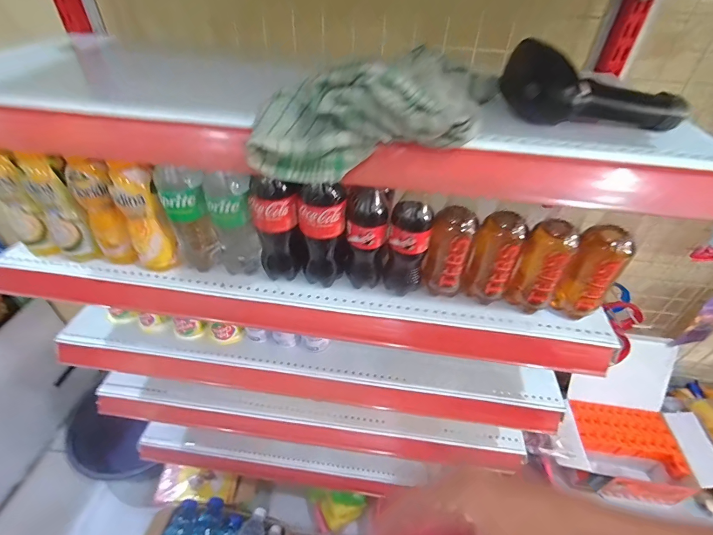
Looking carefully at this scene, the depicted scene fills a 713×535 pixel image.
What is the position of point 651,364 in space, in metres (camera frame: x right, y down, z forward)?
(0.783, 0.258, 0.972)

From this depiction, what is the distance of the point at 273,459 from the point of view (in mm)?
929

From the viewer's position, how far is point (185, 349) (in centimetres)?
65.0

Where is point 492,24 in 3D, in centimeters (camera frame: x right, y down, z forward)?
(21.0, -37.3, 56.5)

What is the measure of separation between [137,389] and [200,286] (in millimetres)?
425

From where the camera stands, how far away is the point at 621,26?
0.55m

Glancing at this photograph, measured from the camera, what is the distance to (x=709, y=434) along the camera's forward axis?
0.90 m

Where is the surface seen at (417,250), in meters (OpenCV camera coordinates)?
(0.076, -0.021, 0.459)

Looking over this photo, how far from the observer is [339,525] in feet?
3.42

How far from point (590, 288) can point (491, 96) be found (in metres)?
0.26

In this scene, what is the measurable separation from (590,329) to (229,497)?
3.471 ft

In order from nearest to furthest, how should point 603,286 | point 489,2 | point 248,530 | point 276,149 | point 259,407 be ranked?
point 276,149
point 603,286
point 489,2
point 259,407
point 248,530

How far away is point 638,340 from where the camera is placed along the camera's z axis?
3.172 ft

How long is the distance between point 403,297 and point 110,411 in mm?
679

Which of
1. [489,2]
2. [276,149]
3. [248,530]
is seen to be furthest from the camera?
[248,530]

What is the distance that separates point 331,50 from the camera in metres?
0.63

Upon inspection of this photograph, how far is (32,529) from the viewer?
1166mm

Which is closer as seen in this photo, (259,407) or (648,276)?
(259,407)

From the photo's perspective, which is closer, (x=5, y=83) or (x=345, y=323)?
(x=345, y=323)

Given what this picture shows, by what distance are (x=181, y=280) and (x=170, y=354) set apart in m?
0.19

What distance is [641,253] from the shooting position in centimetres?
88.4

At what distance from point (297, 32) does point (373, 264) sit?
0.42 metres

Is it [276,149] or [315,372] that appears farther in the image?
[315,372]
